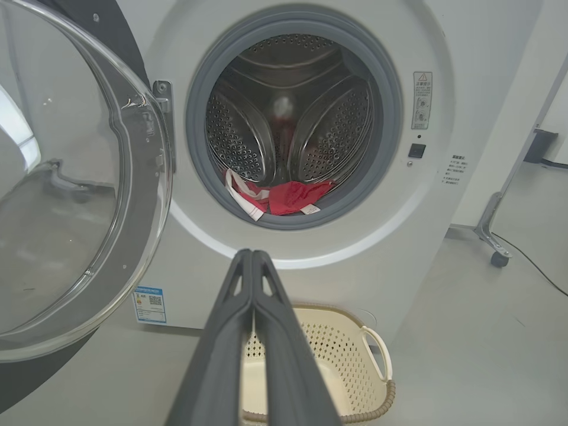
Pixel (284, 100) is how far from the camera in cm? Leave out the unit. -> 66.9
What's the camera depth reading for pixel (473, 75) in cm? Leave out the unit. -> 38.6
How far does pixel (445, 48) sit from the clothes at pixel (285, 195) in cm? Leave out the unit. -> 29.7
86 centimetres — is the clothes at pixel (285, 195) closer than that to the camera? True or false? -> true
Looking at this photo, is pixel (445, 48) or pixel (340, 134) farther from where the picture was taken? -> pixel (340, 134)
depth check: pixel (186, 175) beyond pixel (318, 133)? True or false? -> false
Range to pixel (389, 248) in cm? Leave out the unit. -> 48.2
